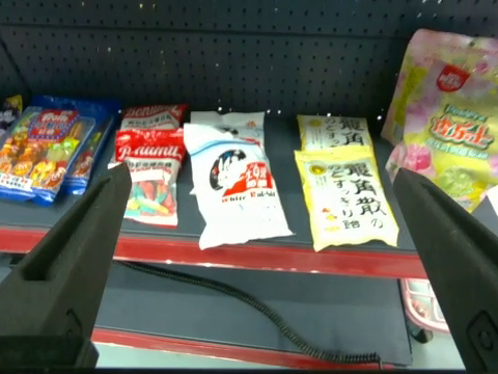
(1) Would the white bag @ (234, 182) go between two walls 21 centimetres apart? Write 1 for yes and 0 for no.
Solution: 1
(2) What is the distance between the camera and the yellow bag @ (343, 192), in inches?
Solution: Around 20.9 inches.
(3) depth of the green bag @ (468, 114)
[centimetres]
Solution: 45.3 centimetres from the camera.
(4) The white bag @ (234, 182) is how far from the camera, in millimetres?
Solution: Around 517 millimetres.
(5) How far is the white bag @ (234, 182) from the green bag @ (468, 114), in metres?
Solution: The distance is about 0.328 metres.
